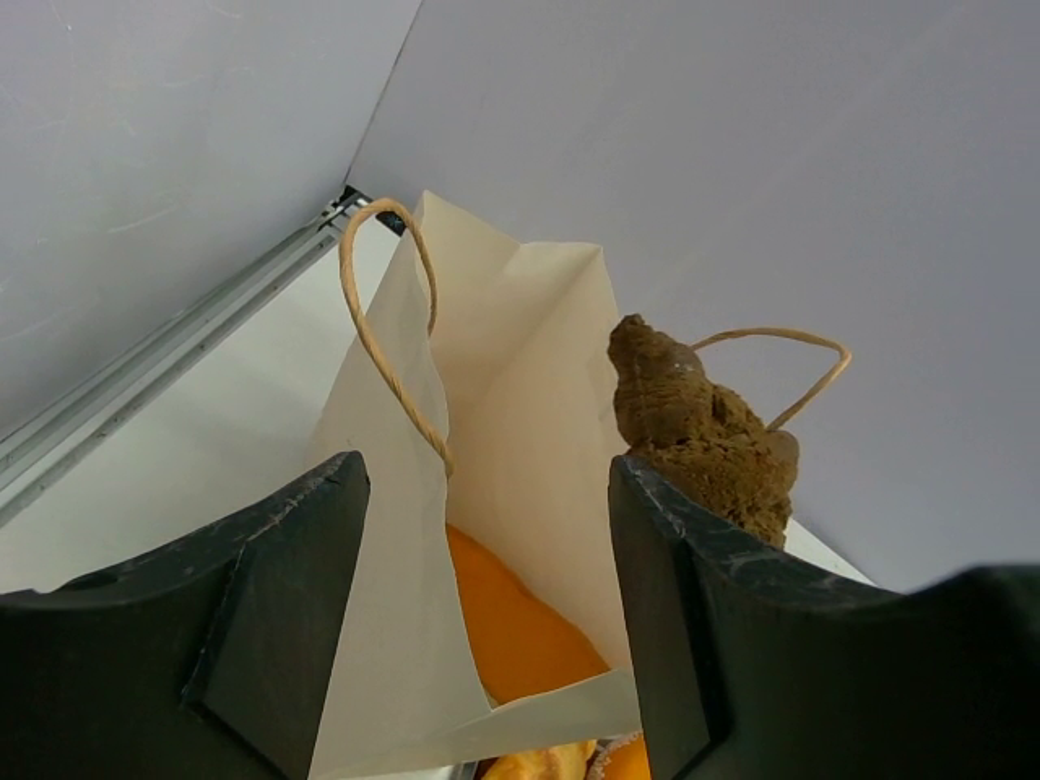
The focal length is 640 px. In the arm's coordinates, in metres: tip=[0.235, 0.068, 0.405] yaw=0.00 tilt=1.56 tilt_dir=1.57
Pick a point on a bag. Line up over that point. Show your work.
Bag: at (496, 348)
Going straight down, the gripper lands at: (197, 738)
Error right in the picture ≈ 0.101 m
Error up in the picture ≈ 0.230 m
Picture right, in the arm's axes = (cos(yaw), sin(yaw)) = (cos(0.00), sin(0.00)) = (1.000, 0.000)
Picture up, in the arm's axes = (-sin(yaw), cos(yaw)) = (0.000, 1.000)
Move = error right * picture right + error up * picture up = 0.101 * (1.000, 0.000) + 0.230 * (0.000, 1.000) = (0.101, 0.230) m
Target = tip + move = (0.235, 0.068) + (0.101, 0.230) = (0.336, 0.298) m
Distance to move = sqrt(0.101^2 + 0.230^2) = 0.251 m
Already lined up (within 0.02 m)? 0.251 >= 0.02, so no
